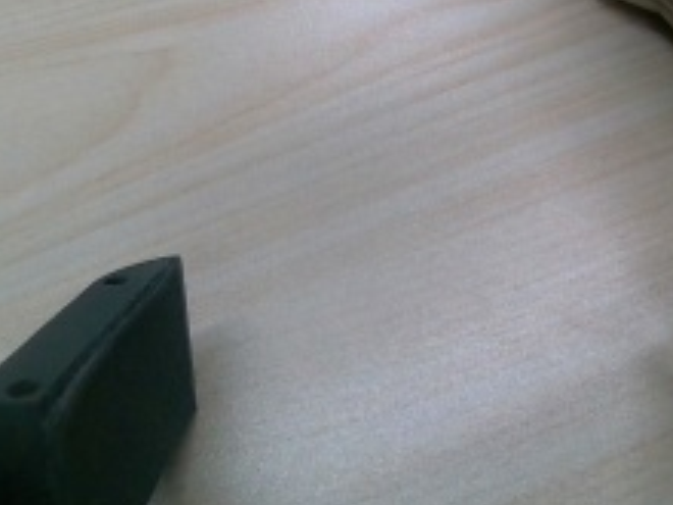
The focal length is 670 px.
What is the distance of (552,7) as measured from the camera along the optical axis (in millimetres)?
146

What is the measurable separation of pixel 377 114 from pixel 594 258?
0.166ft

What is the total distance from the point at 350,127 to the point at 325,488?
0.069 metres

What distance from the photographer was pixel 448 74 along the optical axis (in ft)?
0.451

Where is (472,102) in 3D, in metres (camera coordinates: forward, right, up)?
(0.133, 0.028, 0.030)

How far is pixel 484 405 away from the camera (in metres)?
0.103

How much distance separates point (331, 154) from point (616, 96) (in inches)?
2.35

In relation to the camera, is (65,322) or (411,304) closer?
(65,322)

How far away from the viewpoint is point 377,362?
4.21 inches

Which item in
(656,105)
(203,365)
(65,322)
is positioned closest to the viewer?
(65,322)

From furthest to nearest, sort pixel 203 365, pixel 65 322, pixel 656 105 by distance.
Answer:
pixel 656 105, pixel 203 365, pixel 65 322

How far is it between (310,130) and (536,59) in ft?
0.167

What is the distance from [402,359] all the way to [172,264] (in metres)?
0.040

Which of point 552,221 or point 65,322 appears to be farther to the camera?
point 552,221

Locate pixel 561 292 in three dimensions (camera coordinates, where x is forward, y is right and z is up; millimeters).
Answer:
(111, 38, -7)

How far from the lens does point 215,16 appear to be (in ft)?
0.488

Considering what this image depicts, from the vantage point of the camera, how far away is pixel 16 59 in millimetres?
146

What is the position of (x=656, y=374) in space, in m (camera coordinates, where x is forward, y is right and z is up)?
(0.104, 0.052, -0.020)

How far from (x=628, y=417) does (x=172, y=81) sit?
0.108 metres

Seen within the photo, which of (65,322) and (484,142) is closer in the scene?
(65,322)

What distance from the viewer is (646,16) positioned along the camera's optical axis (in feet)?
0.470

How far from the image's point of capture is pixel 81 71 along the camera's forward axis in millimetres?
143

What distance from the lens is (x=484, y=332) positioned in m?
0.108
